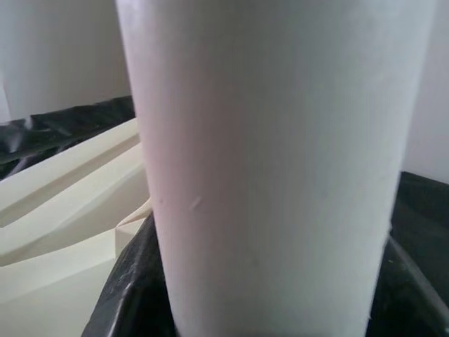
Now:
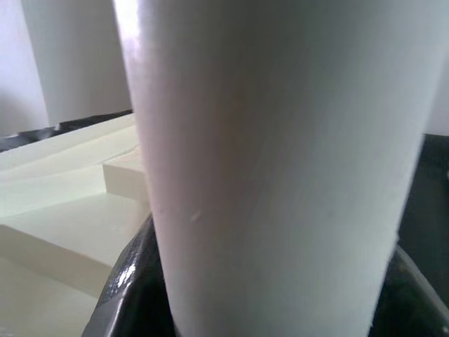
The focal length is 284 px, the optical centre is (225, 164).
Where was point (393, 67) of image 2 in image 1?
out of view
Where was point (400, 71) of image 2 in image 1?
out of view
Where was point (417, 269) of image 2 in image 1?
on the gripper
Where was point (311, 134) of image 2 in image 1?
out of view
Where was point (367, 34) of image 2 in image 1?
out of view
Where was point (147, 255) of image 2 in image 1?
on the gripper
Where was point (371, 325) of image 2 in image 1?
on the gripper
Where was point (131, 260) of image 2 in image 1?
on the gripper
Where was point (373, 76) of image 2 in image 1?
out of view
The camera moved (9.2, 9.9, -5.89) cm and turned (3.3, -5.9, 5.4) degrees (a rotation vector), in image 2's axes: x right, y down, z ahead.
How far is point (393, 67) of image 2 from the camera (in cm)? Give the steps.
Same point in image 1: out of view, so can't triangulate
Depth ≈ 4.3 cm
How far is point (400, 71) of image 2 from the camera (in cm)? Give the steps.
Same point in image 1: out of view, so can't triangulate
Depth ≈ 4.3 cm
